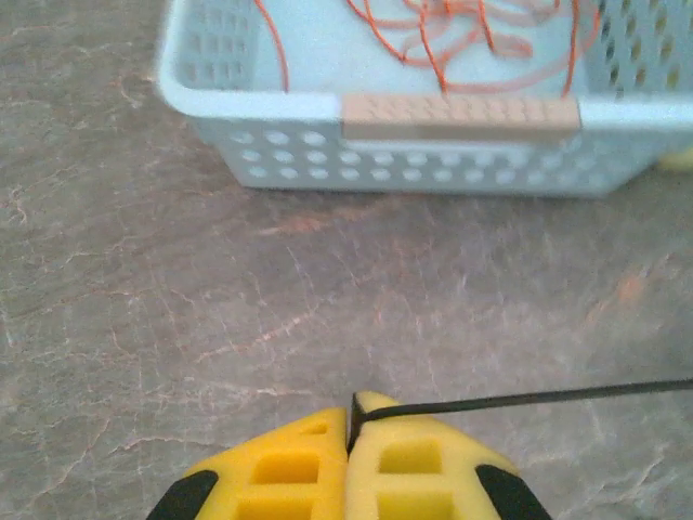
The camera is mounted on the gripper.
How much farther away does the spot at pixel (x=72, y=77) sit than the spot at pixel (x=91, y=347)?
(1) 4.9cm
(2) 11.6cm
(3) 7.5cm
(4) 17.9cm
Answer:
1
Estimate the distance from the camera to the spot at pixel (x=185, y=307).
(1) 14.3cm
(2) 20.9cm
Answer:
2
How far does the spot at pixel (x=99, y=405) lie from the point of view of this shot?
(1) 19.6cm
(2) 9.6cm
Answer:
1
